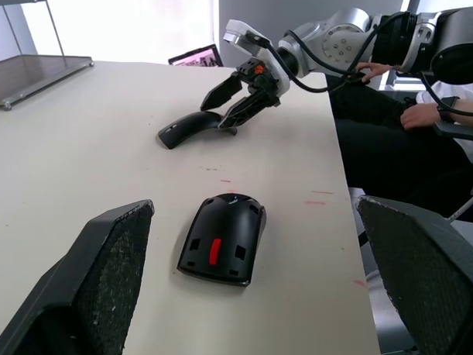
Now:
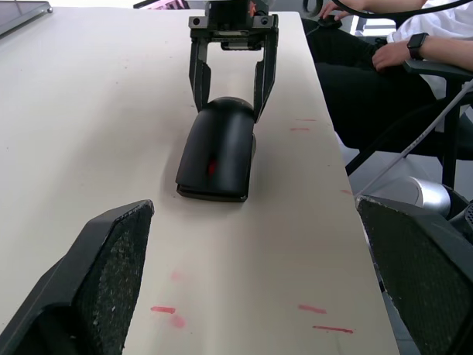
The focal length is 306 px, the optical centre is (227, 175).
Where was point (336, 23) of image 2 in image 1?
[364, 81]
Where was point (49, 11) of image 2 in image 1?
[91, 65]
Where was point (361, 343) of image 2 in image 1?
out of view
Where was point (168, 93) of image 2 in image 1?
[186, 153]
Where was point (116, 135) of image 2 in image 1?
[129, 195]
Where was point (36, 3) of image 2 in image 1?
[81, 58]
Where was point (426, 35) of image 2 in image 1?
[457, 98]
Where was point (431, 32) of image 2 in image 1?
[463, 95]
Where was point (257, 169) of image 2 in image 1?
[265, 246]
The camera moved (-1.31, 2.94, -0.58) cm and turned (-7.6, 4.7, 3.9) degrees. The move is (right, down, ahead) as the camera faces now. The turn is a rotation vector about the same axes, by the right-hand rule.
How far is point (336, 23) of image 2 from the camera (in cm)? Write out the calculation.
Same point in image 1: (364, 81)
Lens distortion: small
Corrected for the turn = (364, 81) rotated by (7.6, -4.7, -3.9) degrees = (333, 30)
Disparity in y = 30 − 23 = 7 px, too small to triangulate
Depth ≈ 104.7 cm
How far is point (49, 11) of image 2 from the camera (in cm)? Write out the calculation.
Same point in image 1: (91, 65)
Lens distortion: small
Corrected for the turn = (91, 65) rotated by (7.6, -4.7, -3.9) degrees = (41, 22)
Disparity in y = 22 − 11 = 11 px
Pixels from centre = 22 − 175 = -153 px
Depth = (focal length × move down − pixels from centre × move ahead) ÷ disparity = (306 × 2.94 − (-153) × (-0.58)) ÷ 11 = (899.64 − 88.74) ÷ 11 = 810.9 ÷ 11 = 73.7 cm
